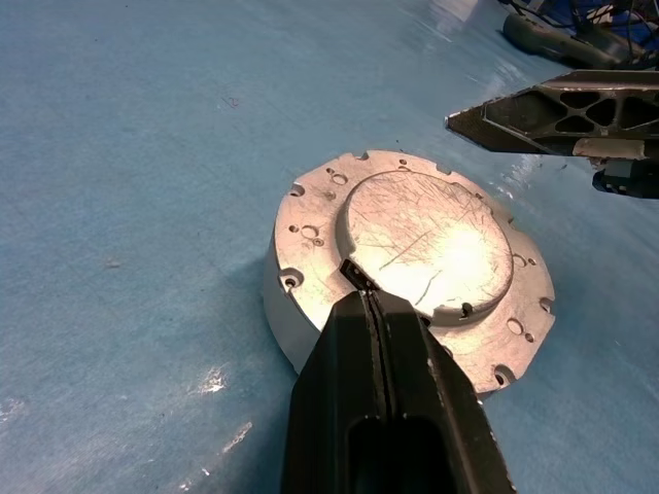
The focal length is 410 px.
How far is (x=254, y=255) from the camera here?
0.517 feet

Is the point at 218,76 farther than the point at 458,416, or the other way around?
the point at 218,76

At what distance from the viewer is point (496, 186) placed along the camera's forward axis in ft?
0.863

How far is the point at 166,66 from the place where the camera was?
0.722ft

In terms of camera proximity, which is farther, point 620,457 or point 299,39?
point 299,39

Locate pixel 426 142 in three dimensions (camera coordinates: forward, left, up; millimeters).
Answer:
(270, -66, 72)

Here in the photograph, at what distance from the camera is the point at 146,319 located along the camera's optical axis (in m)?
0.127

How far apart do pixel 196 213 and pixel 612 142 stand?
6.07 inches

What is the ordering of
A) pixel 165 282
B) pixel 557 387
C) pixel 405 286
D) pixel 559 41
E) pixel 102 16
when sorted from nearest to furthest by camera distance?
1. pixel 405 286
2. pixel 165 282
3. pixel 557 387
4. pixel 102 16
5. pixel 559 41

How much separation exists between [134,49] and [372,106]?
0.483 feet

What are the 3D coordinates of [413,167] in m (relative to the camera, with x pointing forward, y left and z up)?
(0.144, -0.030, 0.030)

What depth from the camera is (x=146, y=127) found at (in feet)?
0.605

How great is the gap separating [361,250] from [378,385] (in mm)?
50

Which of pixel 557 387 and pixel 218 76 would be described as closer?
pixel 557 387

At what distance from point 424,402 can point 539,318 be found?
0.258 ft

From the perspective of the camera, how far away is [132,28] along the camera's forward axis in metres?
0.233

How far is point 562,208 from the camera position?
276mm

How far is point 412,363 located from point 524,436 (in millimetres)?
109

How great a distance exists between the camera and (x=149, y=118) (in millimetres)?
189

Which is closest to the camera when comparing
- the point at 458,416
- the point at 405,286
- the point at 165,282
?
the point at 458,416

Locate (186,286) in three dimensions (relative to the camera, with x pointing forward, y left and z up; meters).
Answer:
(0.139, 0.049, -0.012)

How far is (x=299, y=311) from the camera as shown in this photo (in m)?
0.103

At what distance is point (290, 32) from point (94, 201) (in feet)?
0.743
